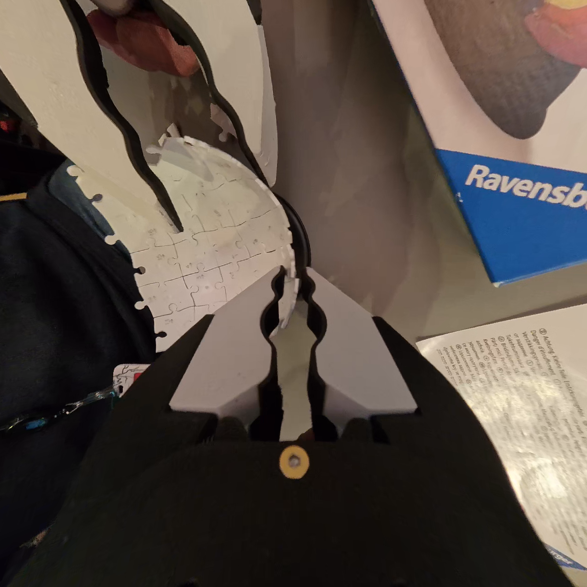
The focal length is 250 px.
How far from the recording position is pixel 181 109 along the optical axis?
18.1 centimetres

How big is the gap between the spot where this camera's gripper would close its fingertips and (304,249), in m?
0.017

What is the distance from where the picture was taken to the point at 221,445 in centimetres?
5.2

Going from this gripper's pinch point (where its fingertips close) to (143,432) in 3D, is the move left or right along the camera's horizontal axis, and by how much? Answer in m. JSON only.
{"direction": "left", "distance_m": 0.036}

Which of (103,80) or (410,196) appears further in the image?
(410,196)

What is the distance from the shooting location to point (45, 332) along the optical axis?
22.3 cm

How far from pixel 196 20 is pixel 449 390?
14.3 centimetres

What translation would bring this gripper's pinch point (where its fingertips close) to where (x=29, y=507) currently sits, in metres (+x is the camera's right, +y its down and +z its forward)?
(-0.212, 0.187, 0.045)

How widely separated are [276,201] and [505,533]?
0.412 ft

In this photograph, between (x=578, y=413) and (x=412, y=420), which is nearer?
(x=412, y=420)

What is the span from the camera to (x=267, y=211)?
0.132m

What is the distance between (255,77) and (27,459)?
311 mm

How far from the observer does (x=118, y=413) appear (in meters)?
0.062

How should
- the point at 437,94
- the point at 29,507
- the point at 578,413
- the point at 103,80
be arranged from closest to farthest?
the point at 437,94 < the point at 103,80 < the point at 578,413 < the point at 29,507

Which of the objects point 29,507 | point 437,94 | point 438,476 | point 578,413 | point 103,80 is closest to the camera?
point 438,476

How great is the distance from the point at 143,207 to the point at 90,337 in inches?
8.24

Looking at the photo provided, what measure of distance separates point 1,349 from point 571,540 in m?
0.403

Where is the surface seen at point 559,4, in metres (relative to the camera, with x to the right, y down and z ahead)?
(0.063, -0.068, 0.058)

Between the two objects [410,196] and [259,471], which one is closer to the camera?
[259,471]

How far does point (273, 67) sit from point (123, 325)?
27.7cm

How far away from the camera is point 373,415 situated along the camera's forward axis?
0.062 meters

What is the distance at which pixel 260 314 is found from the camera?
95 mm

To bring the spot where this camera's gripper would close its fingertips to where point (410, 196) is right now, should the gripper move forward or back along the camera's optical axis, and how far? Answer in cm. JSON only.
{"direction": "back", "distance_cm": 2.7}

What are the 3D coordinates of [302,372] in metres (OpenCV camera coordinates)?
(0.007, 0.063, 0.197)

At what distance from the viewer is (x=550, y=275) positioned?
0.353 feet

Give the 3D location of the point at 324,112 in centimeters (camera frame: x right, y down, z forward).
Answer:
(1.7, -9.9, 13.5)

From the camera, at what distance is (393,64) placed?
11.4 cm
